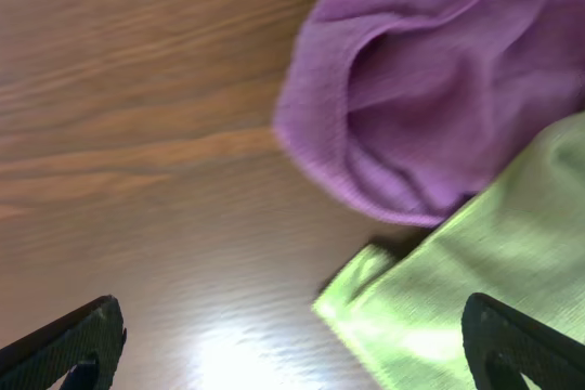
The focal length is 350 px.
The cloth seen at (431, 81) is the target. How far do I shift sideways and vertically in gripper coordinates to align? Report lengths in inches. It's 2.6 inches right and 2.0 inches up.
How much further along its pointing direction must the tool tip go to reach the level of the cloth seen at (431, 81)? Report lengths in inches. The cloth seen at (431, 81): 3.7 inches.
